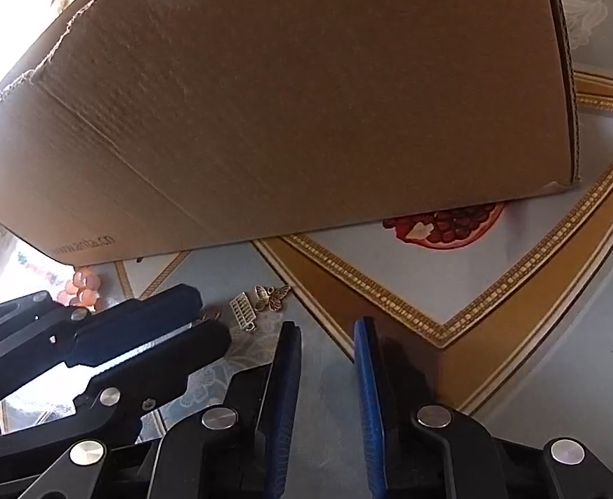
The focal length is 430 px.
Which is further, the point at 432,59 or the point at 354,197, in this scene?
the point at 354,197

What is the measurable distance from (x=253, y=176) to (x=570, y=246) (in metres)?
0.102

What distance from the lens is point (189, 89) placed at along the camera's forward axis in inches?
4.29

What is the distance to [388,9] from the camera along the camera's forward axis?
0.079 m

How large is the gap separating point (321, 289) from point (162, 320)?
0.065 meters

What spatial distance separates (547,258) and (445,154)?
0.144 feet

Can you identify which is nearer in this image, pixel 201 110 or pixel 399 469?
pixel 399 469

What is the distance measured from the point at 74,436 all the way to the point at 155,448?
0.054 m

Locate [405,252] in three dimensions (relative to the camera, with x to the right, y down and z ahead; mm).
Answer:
(33, 1, 143)

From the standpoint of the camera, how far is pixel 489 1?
0.072m

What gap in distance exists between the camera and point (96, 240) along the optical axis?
0.705 feet

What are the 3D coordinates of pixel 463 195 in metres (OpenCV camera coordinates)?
(0.050, -0.017, 0.129)

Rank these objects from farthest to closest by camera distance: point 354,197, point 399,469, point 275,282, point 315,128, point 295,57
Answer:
point 275,282, point 354,197, point 315,128, point 295,57, point 399,469

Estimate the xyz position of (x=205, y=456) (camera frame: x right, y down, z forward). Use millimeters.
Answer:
(-19, 38, 72)

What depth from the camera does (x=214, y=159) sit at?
136 mm

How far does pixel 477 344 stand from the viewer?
114 millimetres

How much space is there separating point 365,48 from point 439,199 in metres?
0.061

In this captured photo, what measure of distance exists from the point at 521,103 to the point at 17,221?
0.259 meters

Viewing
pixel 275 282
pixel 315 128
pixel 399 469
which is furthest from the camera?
pixel 275 282

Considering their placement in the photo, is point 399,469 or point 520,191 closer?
point 399,469

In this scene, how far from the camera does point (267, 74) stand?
10.1 cm

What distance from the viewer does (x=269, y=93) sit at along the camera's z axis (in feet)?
0.350

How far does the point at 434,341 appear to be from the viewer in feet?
0.399
